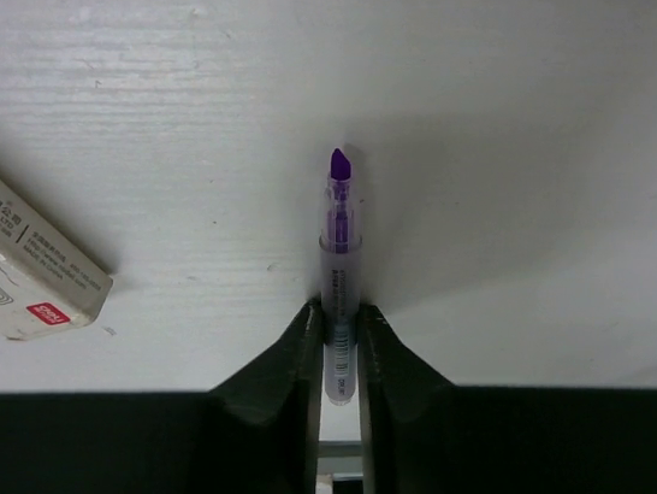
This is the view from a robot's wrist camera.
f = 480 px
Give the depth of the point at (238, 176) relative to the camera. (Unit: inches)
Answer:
4.4 in.
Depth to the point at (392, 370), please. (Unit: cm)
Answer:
8.9 cm.
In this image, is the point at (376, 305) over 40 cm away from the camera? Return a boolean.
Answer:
False
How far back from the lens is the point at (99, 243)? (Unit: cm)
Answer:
12.7 cm.
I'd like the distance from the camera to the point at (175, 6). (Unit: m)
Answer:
0.084 m.
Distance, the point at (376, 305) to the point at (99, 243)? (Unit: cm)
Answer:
8.0 cm.
